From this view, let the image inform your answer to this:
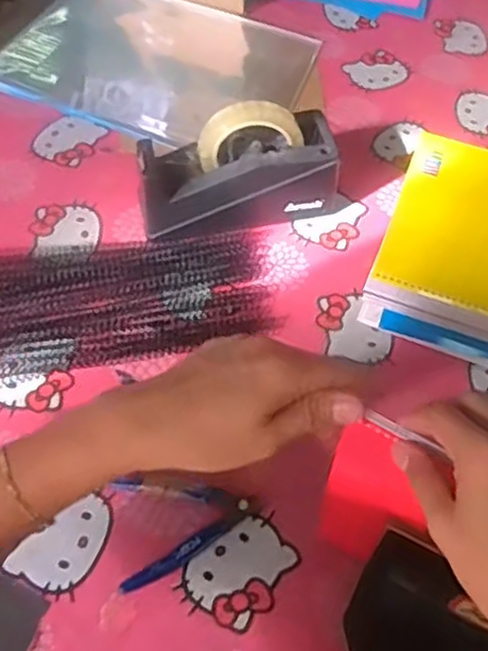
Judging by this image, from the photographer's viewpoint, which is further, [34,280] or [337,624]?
[34,280]

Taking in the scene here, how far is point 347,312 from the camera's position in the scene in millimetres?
711

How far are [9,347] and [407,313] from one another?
36.8 cm

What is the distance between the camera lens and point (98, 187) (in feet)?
2.642

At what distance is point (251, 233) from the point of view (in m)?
0.759

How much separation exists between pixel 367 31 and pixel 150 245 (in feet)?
1.589

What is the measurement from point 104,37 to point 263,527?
736mm

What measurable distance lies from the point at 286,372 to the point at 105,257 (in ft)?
1.291

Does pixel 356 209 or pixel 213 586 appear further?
pixel 356 209

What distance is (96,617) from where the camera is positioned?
0.572 m

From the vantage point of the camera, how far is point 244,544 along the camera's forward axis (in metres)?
0.595

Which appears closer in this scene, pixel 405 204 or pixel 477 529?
pixel 477 529

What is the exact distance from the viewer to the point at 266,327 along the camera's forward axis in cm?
70.6

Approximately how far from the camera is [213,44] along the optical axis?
1.022 meters

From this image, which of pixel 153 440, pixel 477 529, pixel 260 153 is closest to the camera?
pixel 477 529

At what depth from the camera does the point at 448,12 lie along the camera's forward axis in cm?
99.4

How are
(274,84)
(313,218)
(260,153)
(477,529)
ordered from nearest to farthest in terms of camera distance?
(477,529)
(260,153)
(313,218)
(274,84)

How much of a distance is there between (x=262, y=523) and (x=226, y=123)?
0.368 metres

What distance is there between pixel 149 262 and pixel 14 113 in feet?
0.963

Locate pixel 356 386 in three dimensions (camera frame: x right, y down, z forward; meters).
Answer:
(0.067, 0.035, 0.418)

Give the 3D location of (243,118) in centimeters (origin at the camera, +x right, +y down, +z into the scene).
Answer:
(0.0, -20.3, 68.5)

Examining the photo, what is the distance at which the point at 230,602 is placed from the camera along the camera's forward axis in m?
0.572

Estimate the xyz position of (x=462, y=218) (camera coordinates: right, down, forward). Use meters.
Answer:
(0.203, -0.100, 0.640)
